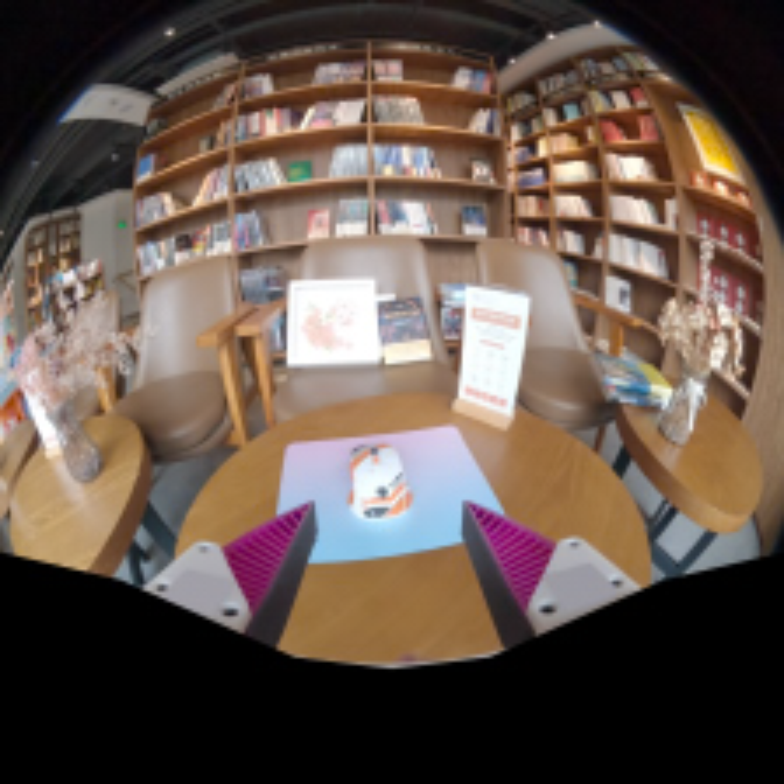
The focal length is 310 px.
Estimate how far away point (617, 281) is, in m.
1.770
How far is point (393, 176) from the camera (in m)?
1.452
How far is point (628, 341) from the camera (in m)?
1.953
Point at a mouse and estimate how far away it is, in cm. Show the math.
Pixel: (379, 488)
Endpoints: (351, 481), (404, 481)
Apparent size = 404 − 351 = 53 px
Real size ≈ 5.7 cm
Depth = focal length × real size ÷ apparent size = 310 × 5.7 ÷ 53 = 33.3 cm
